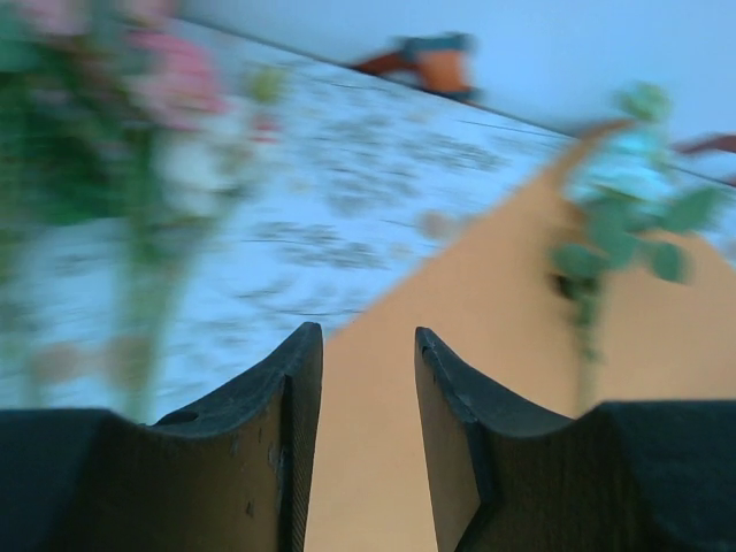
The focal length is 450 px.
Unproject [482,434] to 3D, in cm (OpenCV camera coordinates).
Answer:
(1.6, 2.2, 6.2)

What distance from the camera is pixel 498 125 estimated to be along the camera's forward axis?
432mm

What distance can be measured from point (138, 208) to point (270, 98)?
0.145 meters

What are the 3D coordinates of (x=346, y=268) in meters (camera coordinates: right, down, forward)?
(-0.014, -0.007, 0.361)

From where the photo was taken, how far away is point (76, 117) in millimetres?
273

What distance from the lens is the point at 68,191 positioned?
292mm

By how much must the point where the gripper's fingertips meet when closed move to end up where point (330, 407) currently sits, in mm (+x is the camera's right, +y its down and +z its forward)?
(-26, 79, 186)

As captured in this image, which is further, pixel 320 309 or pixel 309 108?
pixel 309 108

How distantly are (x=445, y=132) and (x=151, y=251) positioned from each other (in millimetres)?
271

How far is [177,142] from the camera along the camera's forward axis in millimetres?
293

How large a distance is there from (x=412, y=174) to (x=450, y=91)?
10.3cm

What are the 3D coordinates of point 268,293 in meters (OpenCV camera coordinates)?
(-0.072, 0.013, 0.340)

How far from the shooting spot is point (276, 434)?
8.1 cm

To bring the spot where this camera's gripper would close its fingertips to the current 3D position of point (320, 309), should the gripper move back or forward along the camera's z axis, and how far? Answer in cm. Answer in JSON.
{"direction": "forward", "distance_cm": 19.9}

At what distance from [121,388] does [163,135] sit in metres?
0.169

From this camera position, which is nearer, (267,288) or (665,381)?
(267,288)

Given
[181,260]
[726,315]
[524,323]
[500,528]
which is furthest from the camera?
[726,315]

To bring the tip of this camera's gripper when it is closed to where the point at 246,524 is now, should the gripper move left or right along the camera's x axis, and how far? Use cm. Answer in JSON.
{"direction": "left", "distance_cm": 1.9}

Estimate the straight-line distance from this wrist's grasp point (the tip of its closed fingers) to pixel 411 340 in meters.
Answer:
0.219

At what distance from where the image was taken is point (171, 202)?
0.312m

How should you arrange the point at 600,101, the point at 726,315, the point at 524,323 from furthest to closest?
the point at 726,315 → the point at 600,101 → the point at 524,323

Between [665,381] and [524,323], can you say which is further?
[665,381]

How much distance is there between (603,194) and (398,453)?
282 millimetres

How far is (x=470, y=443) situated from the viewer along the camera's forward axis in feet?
0.215

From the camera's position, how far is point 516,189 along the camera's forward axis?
423 mm

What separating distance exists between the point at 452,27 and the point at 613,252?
23.4 centimetres

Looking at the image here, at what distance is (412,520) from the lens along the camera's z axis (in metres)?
0.335
